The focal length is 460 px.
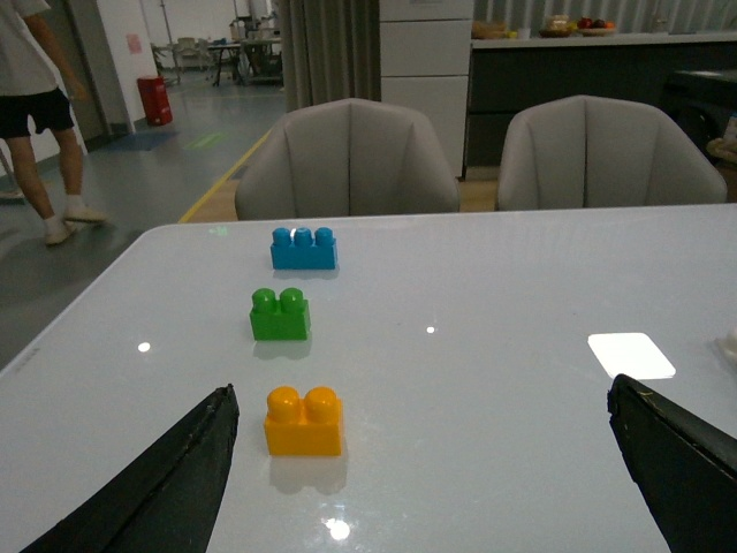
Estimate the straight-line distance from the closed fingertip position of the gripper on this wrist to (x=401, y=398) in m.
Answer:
0.375

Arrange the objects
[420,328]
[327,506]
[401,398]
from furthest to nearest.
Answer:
[420,328]
[401,398]
[327,506]

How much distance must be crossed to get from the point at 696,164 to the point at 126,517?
1.159 meters

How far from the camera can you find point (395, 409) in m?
0.450

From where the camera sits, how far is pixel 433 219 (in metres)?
0.874

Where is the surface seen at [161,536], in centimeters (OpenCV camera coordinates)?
(-3.2, 4.0, 7.1)

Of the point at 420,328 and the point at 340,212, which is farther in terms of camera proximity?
the point at 340,212

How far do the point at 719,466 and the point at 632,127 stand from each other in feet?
3.598

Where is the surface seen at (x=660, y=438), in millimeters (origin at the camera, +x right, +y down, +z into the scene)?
(53, 28, 83)

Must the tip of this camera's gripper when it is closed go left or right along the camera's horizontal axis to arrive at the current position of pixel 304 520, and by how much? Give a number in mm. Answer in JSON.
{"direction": "left", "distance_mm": 58}

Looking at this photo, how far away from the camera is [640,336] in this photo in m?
0.532

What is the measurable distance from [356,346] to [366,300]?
4.07 inches

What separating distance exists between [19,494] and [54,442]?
0.055m

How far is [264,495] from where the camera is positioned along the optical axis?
1.226ft

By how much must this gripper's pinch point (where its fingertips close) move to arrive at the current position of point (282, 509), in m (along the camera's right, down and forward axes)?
(-0.077, 0.158, 0.261)

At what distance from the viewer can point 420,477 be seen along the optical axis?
0.383 metres

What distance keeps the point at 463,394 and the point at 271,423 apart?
0.195 metres

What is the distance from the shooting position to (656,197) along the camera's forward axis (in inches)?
38.48

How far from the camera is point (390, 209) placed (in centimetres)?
103.4

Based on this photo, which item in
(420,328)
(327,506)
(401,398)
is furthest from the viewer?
(420,328)

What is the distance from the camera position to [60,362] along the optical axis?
54.2 cm

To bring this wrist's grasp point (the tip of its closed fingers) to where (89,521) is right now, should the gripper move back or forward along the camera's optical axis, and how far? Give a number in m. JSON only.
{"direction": "back", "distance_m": 0.038}

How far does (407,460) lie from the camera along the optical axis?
39.8cm

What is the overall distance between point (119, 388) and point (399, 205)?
0.688 metres

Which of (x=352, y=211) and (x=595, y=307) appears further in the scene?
(x=352, y=211)

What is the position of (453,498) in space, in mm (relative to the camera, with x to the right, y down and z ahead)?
(68, 172, 366)

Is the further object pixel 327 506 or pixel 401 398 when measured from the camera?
pixel 401 398
